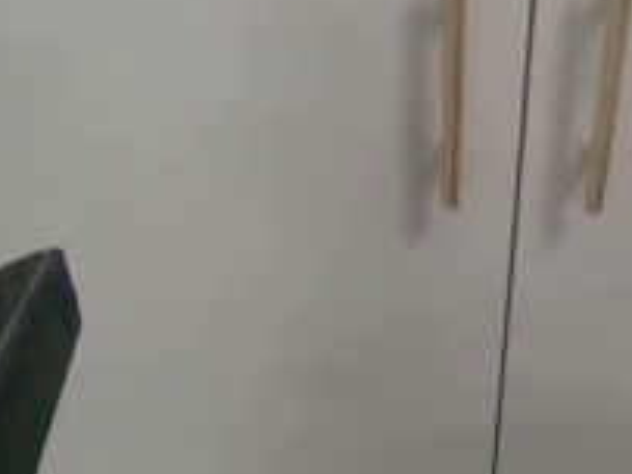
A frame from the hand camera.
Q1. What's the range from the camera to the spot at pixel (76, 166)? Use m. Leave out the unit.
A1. 0.601

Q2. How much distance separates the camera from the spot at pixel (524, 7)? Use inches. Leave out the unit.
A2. 20.2

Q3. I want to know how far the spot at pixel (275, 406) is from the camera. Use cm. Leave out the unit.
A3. 71.2

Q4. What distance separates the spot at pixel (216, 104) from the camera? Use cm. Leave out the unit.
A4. 56.5

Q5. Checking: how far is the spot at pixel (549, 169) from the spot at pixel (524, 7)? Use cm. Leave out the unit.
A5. 9.9

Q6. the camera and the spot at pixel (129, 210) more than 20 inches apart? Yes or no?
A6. yes

